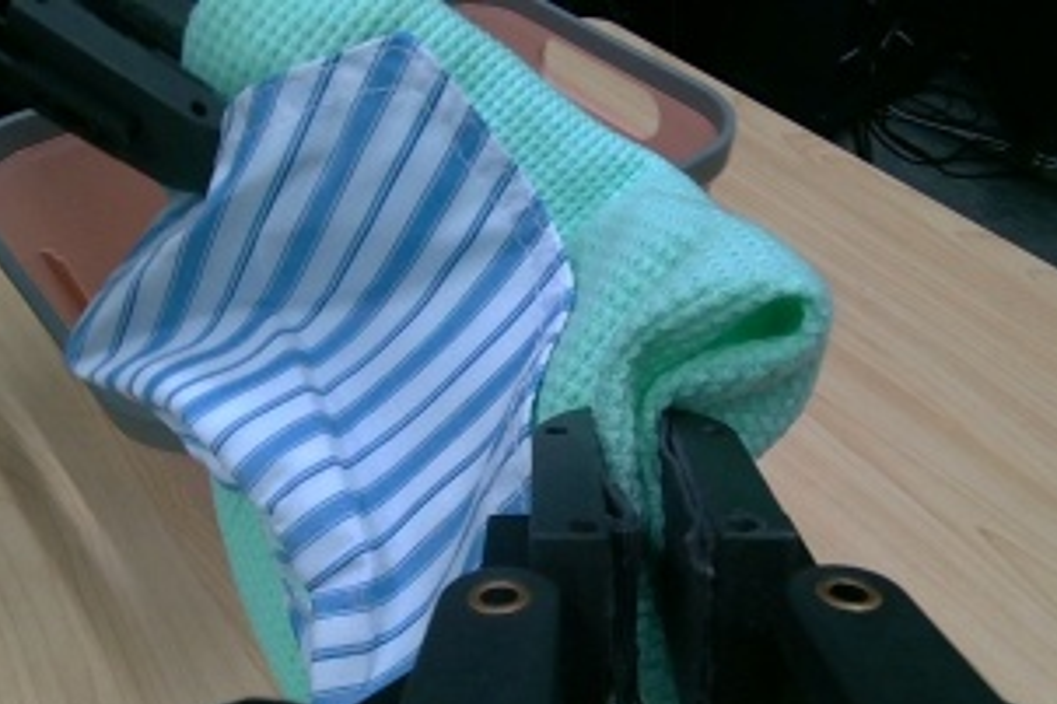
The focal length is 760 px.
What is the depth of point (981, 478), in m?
0.323
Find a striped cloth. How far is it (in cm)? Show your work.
Location: (327, 316)
Endpoints: (211, 463), (549, 219)
Span in the image = √((549 − 211)² + (463 − 219)²) = 417 px
Actual span ≈ 6.6 cm
Depth = focal length × actual span / span in the image = 760 × 6.6 / 417 = 12.0 cm
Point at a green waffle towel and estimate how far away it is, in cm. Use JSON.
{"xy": [698, 323], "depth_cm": 9.4}
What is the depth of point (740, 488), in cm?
8.1
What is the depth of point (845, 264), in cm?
40.8
